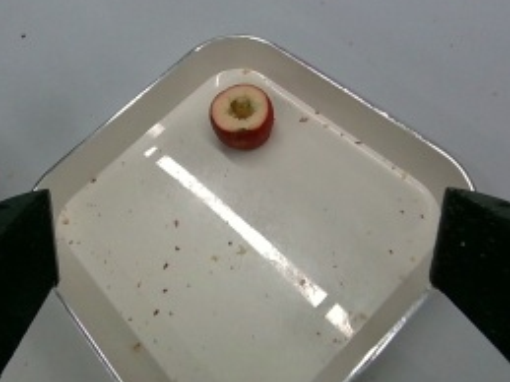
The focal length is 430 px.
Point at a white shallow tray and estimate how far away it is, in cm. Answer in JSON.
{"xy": [243, 286], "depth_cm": 17.5}
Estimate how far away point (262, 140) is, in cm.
19.7
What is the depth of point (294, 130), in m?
0.204
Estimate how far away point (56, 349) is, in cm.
18.2
